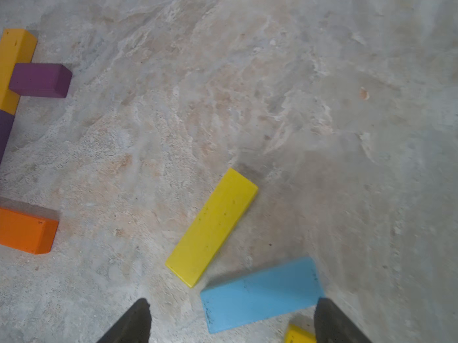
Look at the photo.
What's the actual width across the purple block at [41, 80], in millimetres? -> 34 mm
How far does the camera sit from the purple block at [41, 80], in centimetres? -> 23.5 cm
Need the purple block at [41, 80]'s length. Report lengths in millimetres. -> 65 mm
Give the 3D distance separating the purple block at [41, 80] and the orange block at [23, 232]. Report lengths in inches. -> 5.8 in
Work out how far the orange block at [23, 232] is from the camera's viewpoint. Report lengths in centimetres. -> 20.4 cm
